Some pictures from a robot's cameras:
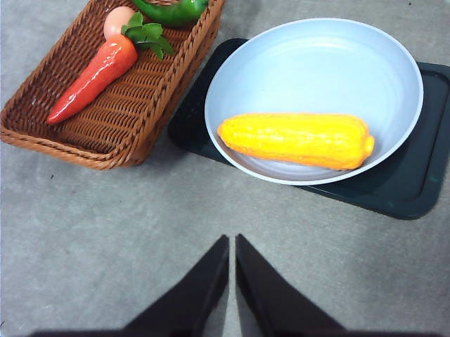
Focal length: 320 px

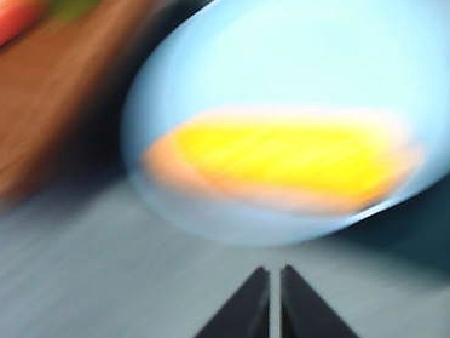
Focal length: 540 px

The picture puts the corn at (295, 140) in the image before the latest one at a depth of 10.4 inches.
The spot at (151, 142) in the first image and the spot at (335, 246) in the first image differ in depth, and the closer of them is the spot at (335, 246) in the first image.
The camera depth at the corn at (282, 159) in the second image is 11.2 inches.
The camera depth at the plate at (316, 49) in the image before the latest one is 13.7 inches.
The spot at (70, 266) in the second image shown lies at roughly 13.0 inches from the camera.
